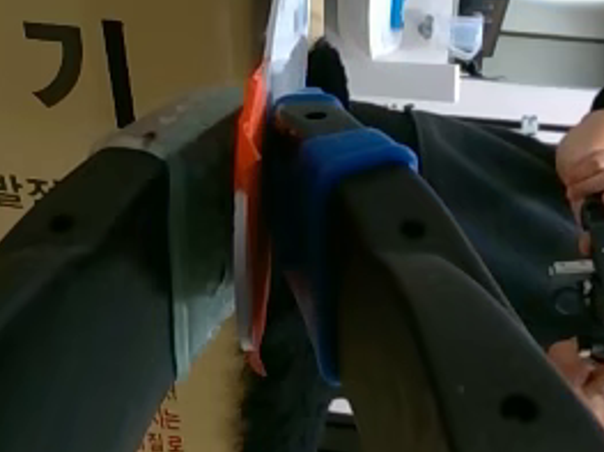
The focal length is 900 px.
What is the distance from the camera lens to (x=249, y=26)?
5.08 inches

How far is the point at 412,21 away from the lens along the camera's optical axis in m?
2.544

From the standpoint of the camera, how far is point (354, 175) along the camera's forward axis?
93 millimetres

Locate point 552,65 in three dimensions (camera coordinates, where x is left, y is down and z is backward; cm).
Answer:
(-87.7, -56.1, -307.2)

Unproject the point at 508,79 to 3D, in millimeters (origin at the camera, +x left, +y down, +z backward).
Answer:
(-720, -511, -3073)

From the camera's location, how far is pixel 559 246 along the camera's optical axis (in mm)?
936

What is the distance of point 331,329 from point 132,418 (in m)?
0.023

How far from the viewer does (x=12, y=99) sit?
144 millimetres

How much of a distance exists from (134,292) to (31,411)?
0.060 feet

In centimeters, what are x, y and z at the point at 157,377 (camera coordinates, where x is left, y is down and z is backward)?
(1.5, 1.6, -10.0)

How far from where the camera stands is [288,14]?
129mm

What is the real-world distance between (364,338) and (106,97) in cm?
6.9

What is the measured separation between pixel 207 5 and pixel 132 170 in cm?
4.4

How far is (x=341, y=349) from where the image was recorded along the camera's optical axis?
10.1 cm

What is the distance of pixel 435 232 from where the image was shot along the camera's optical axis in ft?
0.279

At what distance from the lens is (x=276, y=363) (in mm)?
178

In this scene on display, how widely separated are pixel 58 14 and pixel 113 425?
66mm

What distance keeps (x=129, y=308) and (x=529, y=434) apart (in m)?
0.042
